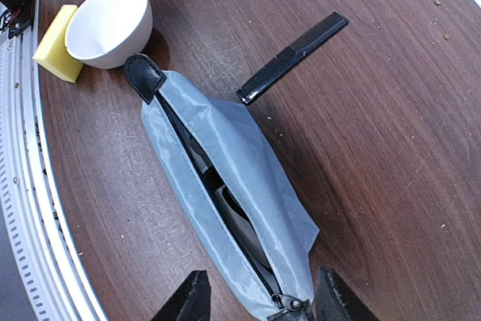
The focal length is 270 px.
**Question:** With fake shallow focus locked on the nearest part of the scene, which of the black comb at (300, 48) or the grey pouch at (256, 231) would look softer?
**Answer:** the black comb

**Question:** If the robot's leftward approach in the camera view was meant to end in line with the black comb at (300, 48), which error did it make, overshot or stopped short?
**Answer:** overshot

